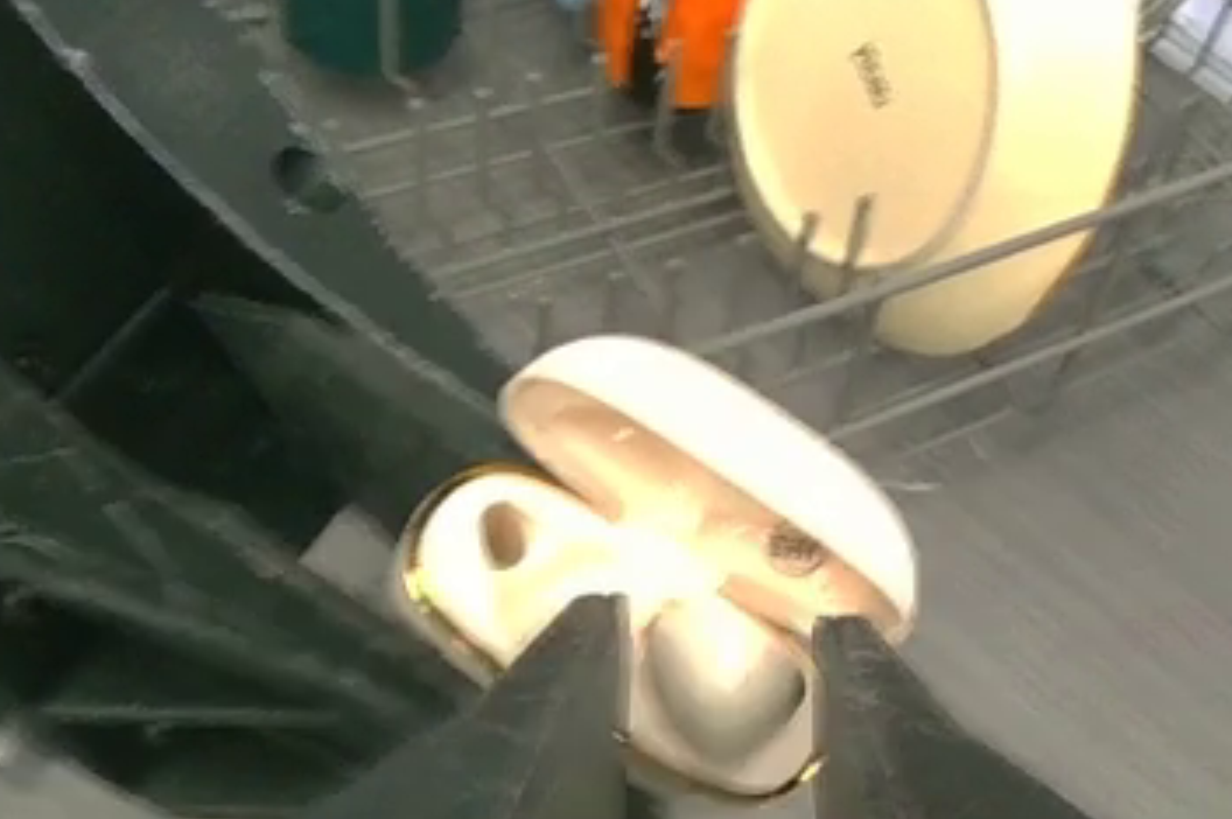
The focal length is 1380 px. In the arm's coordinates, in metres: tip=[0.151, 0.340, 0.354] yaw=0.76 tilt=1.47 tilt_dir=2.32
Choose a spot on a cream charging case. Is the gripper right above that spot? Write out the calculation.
Cream charging case: pixel (687, 502)
Spot straight below the gripper: (707, 663)
Gap right in the picture ~ -0.003 m
Gap up in the picture ~ 0.018 m
Picture right, in the arm's axes = (cos(yaw), sin(yaw)) = (cos(0.76), sin(0.76)) = (0.725, 0.689)
Picture up, in the arm's axes = (-sin(yaw), cos(yaw)) = (-0.689, 0.725)
Move = gap right * picture right + gap up * picture up = -0.003 * (0.725, 0.689) + 0.018 * (-0.689, 0.725) = (-0.015, 0.011) m
Target = tip + move = (0.151, 0.340) + (-0.015, 0.011) = (0.136, 0.351) m
Distance to move = sqrt((-0.015)**2 + 0.011**2) = 0.019 m
Lined up (within 0.02 m)? 0.019 < 0.02, so yes
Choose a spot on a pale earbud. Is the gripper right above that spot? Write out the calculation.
Pale earbud: pixel (726, 680)
Spot straight below the gripper: (707, 663)
Gap right in the picture ~ 0.002 m
Gap up in the picture ~ -0.002 m
Picture right, in the arm's axes = (cos(yaw), sin(yaw)) = (cos(0.76), sin(0.76)) = (0.725, 0.689)
Picture up, in the arm's axes = (-sin(yaw), cos(yaw)) = (-0.689, 0.725)
Move = gap right * picture right + gap up * picture up = 0.002 * (0.725, 0.689) + (-0.002) * (-0.689, 0.725) = (0.003, 0.000) m
Target = tip + move = (0.151, 0.340) + (0.003, 0.000) = (0.154, 0.340) m
Distance to move = sqrt(0.003**2 + 0.000**2) = 0.003 m
Lined up (within 0.02 m)? 0.003 < 0.02, so yes
